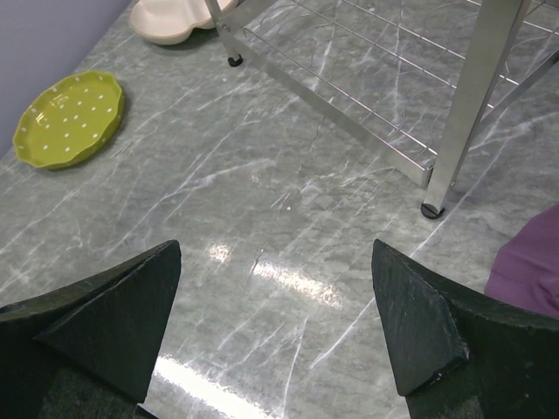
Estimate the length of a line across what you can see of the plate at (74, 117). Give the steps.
True span ~ 19.2 cm
Edge pixels: (18, 156), (121, 88)
Span in the image = sqrt((121 - 18)**2 + (156 - 88)**2) = 123 px
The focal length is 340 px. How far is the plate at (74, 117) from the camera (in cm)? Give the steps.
Depth = focal length * true span / span in the image = 340 * 19.2 / 123 = 53.1 cm
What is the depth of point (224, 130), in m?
0.488
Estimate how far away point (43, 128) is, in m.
0.570
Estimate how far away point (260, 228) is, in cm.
40.6
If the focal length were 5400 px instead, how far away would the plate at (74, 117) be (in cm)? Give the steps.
Depth = focal length * true span / span in the image = 5400 * 19.2 / 123 = 842.9 cm
